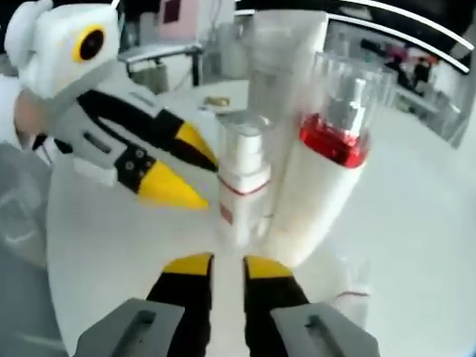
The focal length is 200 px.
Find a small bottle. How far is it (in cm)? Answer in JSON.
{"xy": [244, 170], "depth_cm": 11.4}
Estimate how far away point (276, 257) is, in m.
0.154
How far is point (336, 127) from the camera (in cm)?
8.6
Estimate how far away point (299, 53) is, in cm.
8.9
